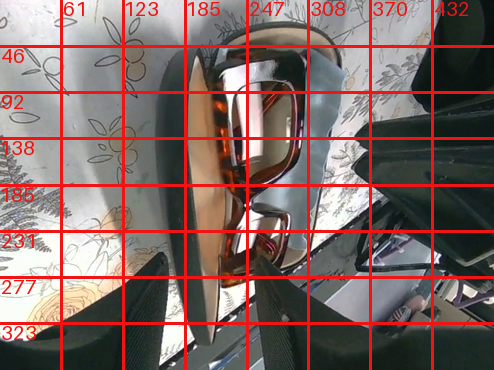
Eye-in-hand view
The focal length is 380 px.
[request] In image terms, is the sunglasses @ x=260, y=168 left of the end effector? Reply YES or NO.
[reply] NO
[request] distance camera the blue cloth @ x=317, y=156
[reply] Roughly 19.1 cm.
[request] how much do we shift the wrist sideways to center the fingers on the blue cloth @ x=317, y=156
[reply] 5.3 cm right, more or less.
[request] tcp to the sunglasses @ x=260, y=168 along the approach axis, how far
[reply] 4.9 cm in the pointing direction.
